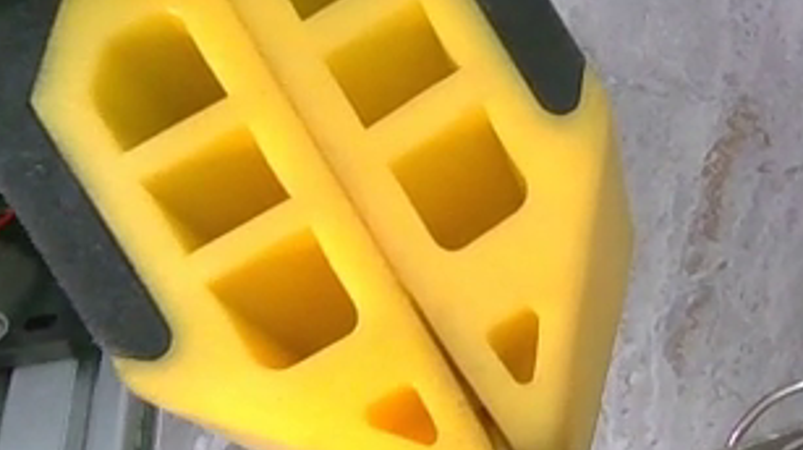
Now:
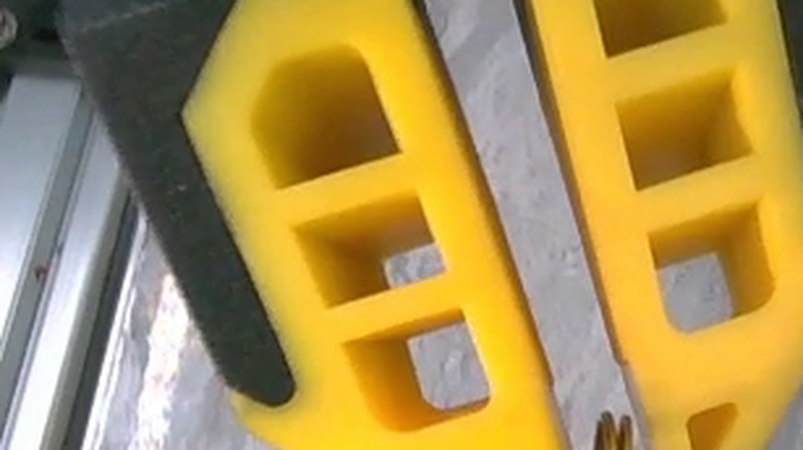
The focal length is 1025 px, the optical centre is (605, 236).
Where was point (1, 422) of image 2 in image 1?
out of view
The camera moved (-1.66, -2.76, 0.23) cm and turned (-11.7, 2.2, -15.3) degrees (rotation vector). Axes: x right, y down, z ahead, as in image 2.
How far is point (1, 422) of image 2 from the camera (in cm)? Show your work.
In image 1: out of view, so can't triangulate
Depth by eye ≈ 28.2 cm
